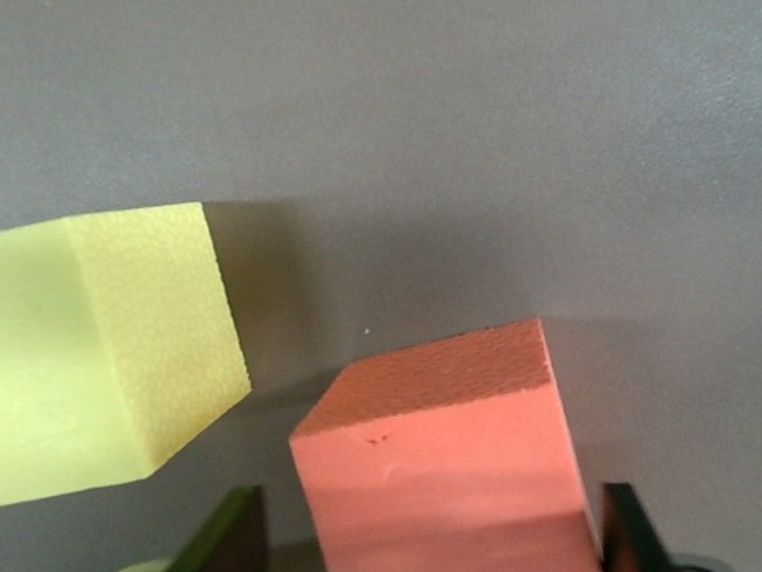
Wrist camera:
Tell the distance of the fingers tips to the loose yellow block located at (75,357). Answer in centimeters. Close to 9.0 centimeters.
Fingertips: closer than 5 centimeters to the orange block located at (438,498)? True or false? true
